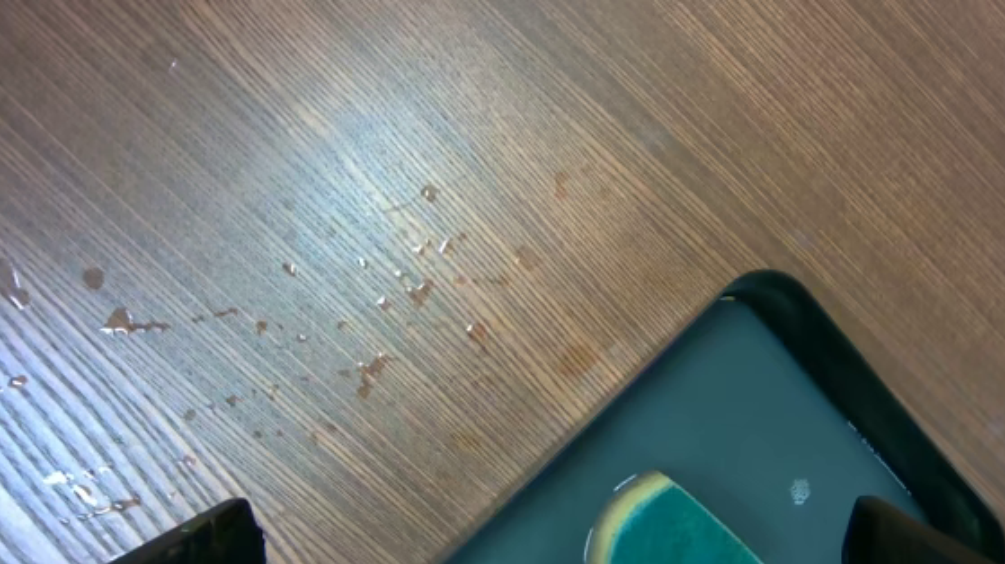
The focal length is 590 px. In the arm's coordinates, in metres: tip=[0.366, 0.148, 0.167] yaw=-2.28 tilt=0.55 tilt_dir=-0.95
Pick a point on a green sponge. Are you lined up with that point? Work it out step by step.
Green sponge: at (671, 550)
Spot straight below the gripper: (494, 427)
Gap right in the picture ≈ 0.074 m
Gap up in the picture ≈ -0.050 m
Picture right, in the arm's axes = (cos(yaw), sin(yaw)) = (cos(-2.28), sin(-2.28)) = (-0.651, -0.759)
Picture up, in the arm's axes = (-sin(yaw), cos(yaw)) = (0.759, -0.651)
Move = gap right × picture right + gap up × picture up = 0.074 × (-0.651, -0.759) + (-0.050) × (0.759, -0.651) = (-0.086, -0.024) m
Goal = tip + move = (0.366, 0.148) + (-0.086, -0.024) = (0.280, 0.124) m
Length of the move = √((-0.086)² + (-0.024)²) = 0.089 m
Lined up (within 0.02 m)? 0.089 ≥ 0.02, so no
